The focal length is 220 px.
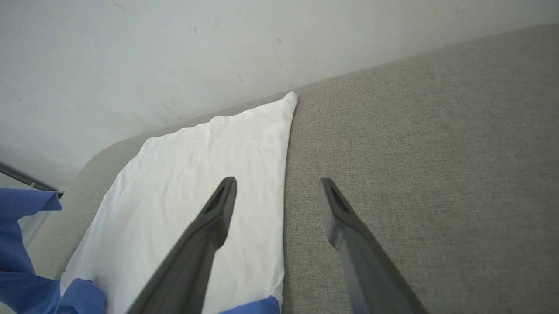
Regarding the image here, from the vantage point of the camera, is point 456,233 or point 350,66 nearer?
point 456,233

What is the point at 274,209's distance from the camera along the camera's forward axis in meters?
0.22

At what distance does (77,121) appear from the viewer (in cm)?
70.9

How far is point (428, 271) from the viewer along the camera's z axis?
5.80 inches

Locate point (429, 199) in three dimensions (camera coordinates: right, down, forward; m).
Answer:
(0.123, 0.035, 0.174)

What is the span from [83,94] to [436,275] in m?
0.86

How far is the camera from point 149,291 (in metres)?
0.06

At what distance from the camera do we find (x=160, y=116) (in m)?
0.65

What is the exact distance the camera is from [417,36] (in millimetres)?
383

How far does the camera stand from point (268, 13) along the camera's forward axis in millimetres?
389

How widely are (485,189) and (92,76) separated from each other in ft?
2.61

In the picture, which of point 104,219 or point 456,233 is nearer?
point 456,233

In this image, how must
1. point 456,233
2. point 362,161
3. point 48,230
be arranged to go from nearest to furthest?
point 456,233, point 362,161, point 48,230

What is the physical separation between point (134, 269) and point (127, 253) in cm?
3.2

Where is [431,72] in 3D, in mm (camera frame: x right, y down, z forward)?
(194, -106, 268)

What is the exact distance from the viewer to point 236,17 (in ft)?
1.32

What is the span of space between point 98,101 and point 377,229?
2.598 feet

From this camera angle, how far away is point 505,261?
133mm

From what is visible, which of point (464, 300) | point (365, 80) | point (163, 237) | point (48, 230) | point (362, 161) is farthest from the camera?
point (48, 230)

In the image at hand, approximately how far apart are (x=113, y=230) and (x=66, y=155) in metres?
0.93

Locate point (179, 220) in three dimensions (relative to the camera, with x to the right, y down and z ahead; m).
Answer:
(-0.123, 0.080, 0.266)

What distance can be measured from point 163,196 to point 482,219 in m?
0.35

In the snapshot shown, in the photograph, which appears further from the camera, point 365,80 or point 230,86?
point 230,86
